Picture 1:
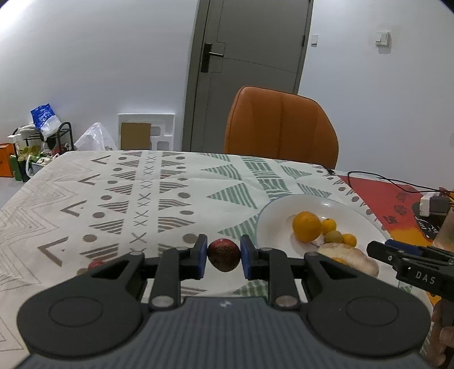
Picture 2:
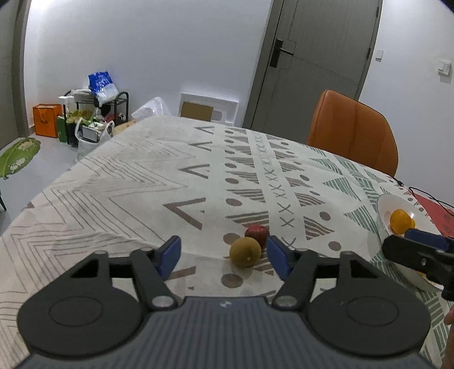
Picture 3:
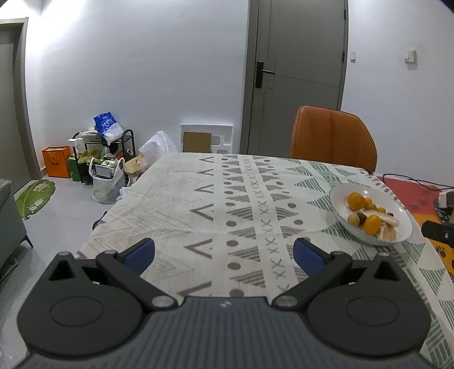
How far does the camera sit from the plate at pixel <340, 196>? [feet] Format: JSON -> {"answer_ft": 1.4}
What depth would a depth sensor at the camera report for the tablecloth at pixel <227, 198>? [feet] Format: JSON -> {"answer_ft": 1.4}
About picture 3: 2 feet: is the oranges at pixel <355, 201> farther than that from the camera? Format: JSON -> {"answer": false}
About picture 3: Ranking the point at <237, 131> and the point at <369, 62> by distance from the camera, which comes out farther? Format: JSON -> {"answer": "point at <237, 131>"}
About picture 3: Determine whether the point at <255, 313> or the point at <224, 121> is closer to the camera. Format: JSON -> {"answer": "point at <255, 313>"}
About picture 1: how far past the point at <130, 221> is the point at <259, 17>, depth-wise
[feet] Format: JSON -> {"answer_ft": 3.1}
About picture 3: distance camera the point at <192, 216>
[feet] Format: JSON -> {"answer_ft": 1.2}
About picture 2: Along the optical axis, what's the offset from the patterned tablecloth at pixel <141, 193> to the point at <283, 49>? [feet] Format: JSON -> {"answer_ft": 3.5}
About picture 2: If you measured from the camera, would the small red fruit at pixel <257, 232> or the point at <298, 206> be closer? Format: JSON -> {"answer": "small red fruit at pixel <257, 232>"}
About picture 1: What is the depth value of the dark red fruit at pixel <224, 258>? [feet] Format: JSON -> {"answer_ft": 0.4}
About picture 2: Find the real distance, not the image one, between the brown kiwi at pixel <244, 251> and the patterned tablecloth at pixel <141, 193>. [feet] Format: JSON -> {"answer_ft": 0.4}
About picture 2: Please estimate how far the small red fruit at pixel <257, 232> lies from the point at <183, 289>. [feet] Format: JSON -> {"answer_ft": 0.3}
